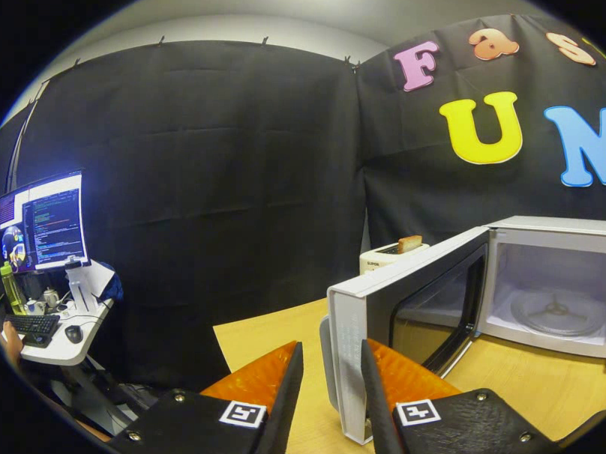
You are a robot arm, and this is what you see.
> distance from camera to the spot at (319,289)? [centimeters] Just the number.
112.9
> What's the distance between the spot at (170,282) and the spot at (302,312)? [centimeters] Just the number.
59.2
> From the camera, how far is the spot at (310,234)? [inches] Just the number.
43.3
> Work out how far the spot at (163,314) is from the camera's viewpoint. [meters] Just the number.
0.849
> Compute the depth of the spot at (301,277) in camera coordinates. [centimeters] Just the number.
109.5
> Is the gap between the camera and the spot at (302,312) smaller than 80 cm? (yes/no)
Yes
